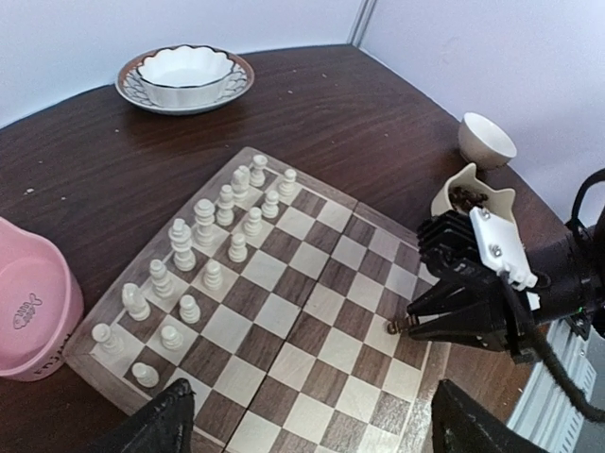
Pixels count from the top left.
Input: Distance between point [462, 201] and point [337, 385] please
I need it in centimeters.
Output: 31.2 cm
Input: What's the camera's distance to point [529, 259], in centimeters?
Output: 18.7 cm
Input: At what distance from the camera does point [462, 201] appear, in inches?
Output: 16.1 in
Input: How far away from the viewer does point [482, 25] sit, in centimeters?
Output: 51.3 cm
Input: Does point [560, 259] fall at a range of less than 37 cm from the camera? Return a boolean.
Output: true
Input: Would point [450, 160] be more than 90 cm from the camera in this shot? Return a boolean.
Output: false
